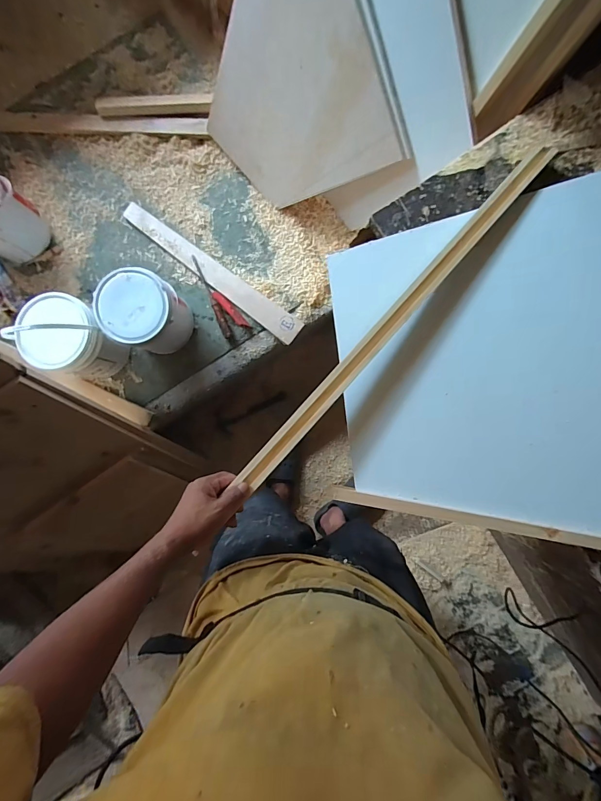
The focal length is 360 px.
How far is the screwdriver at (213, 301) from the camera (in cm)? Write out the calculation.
Opposite edges: (195, 257), (230, 343)
Physical span across the view: about 26.4 cm
Span in pixels = sqrt((230 - 195)^2 + (343 - 257)^2) = 93 px
Distance from the camera = focal length * physical span / span in pixels = 360 * 26.4 / 93 = 102.2 cm
